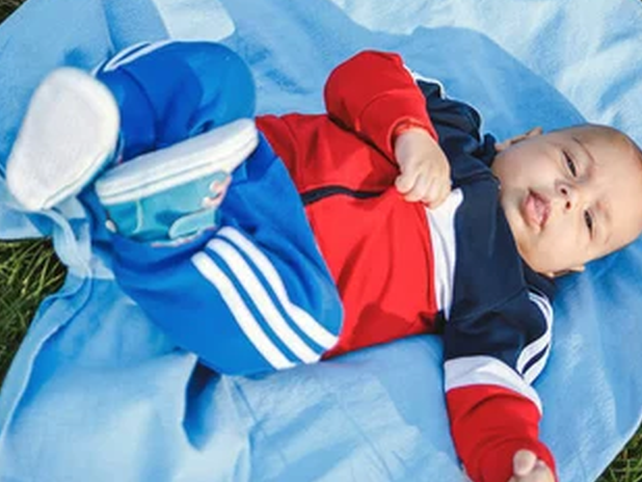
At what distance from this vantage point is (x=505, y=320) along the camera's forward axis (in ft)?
8.55

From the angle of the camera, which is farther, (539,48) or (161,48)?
(539,48)

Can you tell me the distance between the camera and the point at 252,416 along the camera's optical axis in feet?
8.02

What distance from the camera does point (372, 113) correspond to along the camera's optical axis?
246 centimetres

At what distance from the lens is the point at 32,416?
2255mm

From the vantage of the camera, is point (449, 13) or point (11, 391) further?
point (449, 13)

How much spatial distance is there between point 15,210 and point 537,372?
1.22 metres

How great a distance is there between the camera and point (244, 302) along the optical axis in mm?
2257

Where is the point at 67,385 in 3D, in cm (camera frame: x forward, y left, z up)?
(231, 50, -29)

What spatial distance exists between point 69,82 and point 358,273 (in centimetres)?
81

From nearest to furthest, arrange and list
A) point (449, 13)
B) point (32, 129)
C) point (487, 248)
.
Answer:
point (32, 129)
point (487, 248)
point (449, 13)

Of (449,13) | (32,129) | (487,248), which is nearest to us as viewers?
(32,129)

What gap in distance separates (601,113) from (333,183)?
103 cm

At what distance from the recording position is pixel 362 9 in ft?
10.3

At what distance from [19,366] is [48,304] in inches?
7.1

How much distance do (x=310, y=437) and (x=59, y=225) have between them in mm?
681

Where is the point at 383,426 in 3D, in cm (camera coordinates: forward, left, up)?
(248, -13, -39)

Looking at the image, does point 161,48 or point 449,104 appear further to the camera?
point 449,104

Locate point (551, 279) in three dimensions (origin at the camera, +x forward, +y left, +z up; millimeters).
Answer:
(2818, -549, -92)

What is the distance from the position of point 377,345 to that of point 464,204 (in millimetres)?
366

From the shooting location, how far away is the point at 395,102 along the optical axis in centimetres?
246

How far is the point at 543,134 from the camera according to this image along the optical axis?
285 cm

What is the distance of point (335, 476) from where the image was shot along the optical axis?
240 cm
